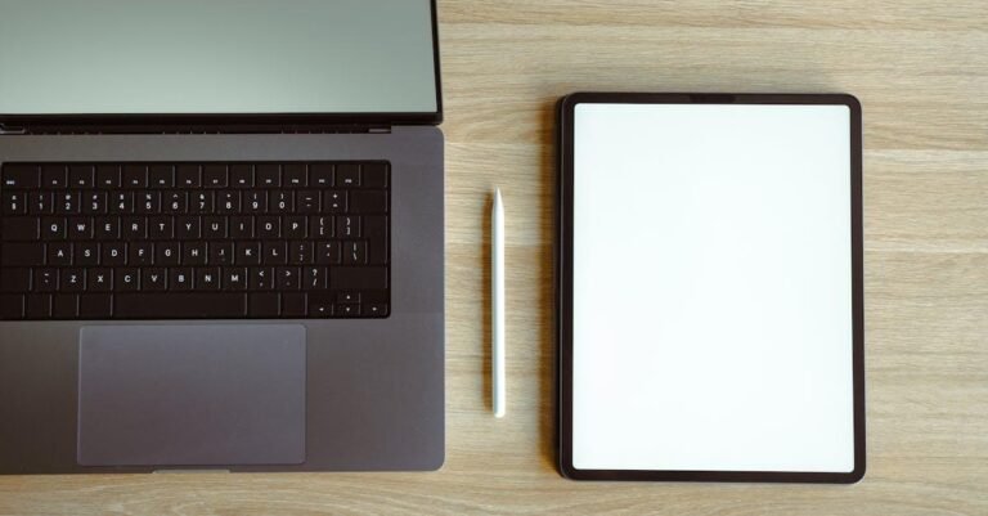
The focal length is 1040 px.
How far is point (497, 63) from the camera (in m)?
0.783
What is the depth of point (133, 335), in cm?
74.1
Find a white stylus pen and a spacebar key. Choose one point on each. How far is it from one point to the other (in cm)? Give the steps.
White stylus pen: pixel (498, 301), depth ≈ 75.7 cm
Spacebar key: pixel (179, 305), depth ≈ 74.3 cm
Difference in the image plane ≈ 22.7 cm
Depth difference = 75.7 − 74.3 = 1.4 cm
Straight-line distance = √(difference in the image plane² + depth difference²) = √(22.7² + 1.4²) = 22.7 cm
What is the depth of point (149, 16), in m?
0.751
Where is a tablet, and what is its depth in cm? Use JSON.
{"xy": [710, 290], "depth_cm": 75.7}
